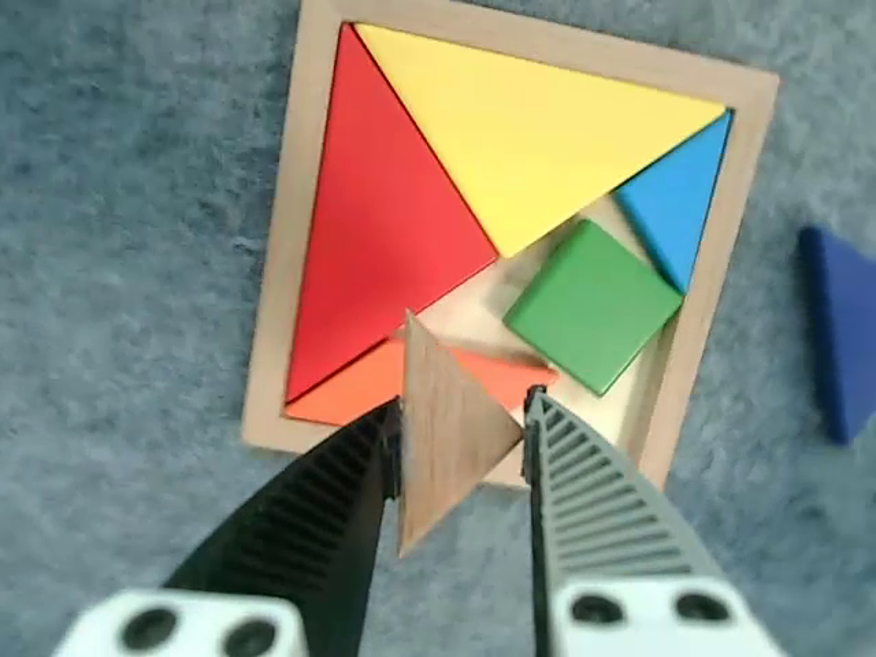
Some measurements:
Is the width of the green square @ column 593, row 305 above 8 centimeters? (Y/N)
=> N.
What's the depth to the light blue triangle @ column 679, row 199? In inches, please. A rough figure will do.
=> 6 inches.
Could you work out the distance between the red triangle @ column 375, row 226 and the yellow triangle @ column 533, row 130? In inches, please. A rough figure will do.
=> 2 inches.
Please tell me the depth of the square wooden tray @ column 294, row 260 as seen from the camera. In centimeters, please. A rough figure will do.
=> 16 centimeters.
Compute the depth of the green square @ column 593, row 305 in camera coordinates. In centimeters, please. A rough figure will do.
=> 17 centimeters.
